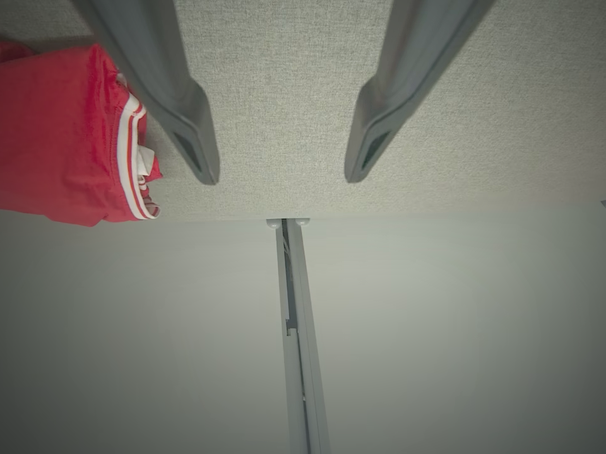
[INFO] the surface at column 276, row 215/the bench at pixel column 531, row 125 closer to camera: The bench at pixel column 531, row 125
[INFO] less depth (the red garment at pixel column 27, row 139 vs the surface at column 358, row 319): The red garment at pixel column 27, row 139
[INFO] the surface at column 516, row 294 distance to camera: 31.6 inches
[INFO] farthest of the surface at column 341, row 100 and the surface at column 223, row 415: The surface at column 223, row 415
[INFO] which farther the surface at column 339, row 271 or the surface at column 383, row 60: The surface at column 339, row 271
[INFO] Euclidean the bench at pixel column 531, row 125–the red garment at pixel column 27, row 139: 18.7 inches
